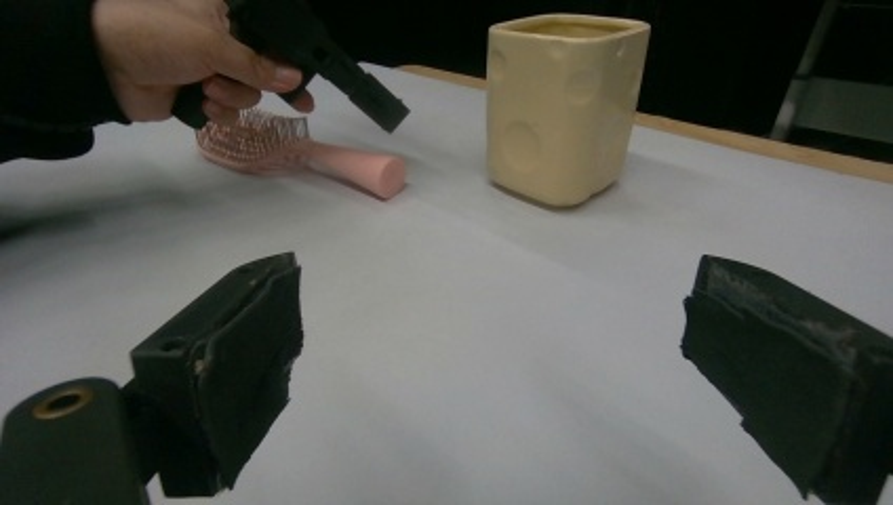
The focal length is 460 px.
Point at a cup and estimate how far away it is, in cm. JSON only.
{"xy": [565, 57], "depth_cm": 25.3}
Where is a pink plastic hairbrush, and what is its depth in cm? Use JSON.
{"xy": [264, 146], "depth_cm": 38.3}
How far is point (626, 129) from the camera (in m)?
0.307
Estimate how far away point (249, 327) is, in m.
0.072
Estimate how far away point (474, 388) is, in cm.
19.5
